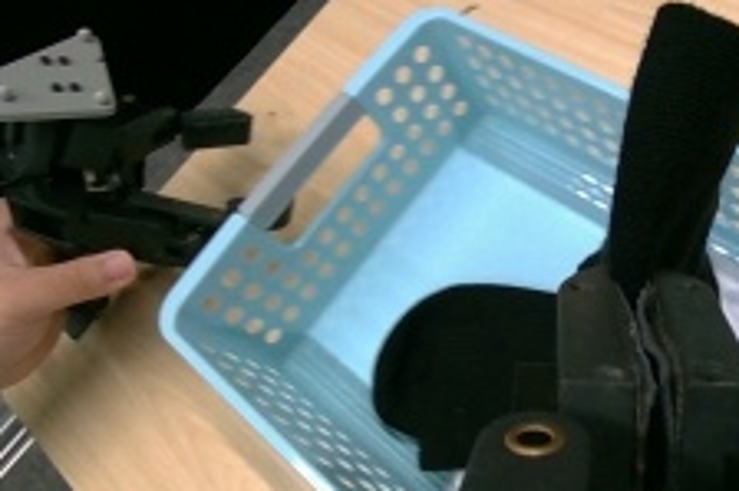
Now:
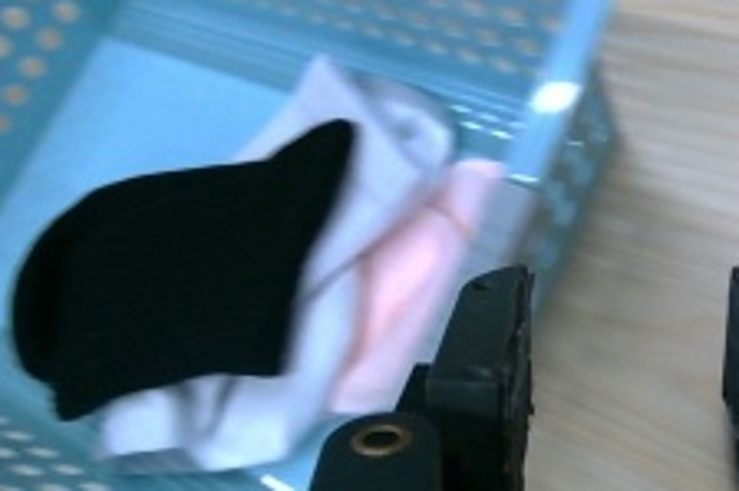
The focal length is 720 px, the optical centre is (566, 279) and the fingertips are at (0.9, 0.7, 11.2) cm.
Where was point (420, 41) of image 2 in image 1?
out of view
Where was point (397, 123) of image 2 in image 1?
[726, 294]
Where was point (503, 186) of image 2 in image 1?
out of view
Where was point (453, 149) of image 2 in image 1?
out of view
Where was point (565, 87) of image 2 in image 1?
out of view
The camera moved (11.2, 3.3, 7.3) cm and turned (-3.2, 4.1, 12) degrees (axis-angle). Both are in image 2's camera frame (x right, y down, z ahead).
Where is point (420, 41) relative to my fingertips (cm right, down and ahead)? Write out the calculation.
In image 1: out of view, so can't triangulate
Depth ~ 26.4 cm
Right of the camera = (x - centre x) * depth / focal length = (420 - 566) * 26.4 / 720 = -5.4 cm
Down from the camera = (y - centre y) * depth / focal length = (41 - 279) * 26.4 / 720 = -8.7 cm
From the fingertips = (right, down, depth) - fingertips = (-5.4, -8.7, 26.4) - (0.9, 0.7, 11.2) = (-6.3, -9.4, 15.2) cm
Is that point where the fingertips would close? no
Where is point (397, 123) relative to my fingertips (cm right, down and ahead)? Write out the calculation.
In image 1: (726, 294)
Lens distortion: small
Corrected for the turn = (726, 294) rotated by (3.2, -4.1, -12) degrees = (669, 226)
Shift in x = 669 - 397 = 272 px
Pixels from centre = 669 - 566 = 103 px
Depth = (focal length * move right - pixels from centre * move ahead) / shift = (720 * 11.2 - 103 * 7.3) / 272 = (8064 - 751.9) / 272 = 7312.1 / 272 = 26.9 cm
Right of the camera = (x - centre x) * depth / focal length = (397 - 566) * 26.9 / 720 = -6.3 cm
Down from the camera = (y - centre y) * depth / focal length = (123 - 279) * 26.9 / 720 = -5.8 cm
From the fingertips = (right, down, depth) - fingertips = (-6.3, -5.8, 26.9) - (0.9, 0.7, 11.2) = (-7.2, -6.5, 15.7) cm
Is that point where the fingertips would close? no
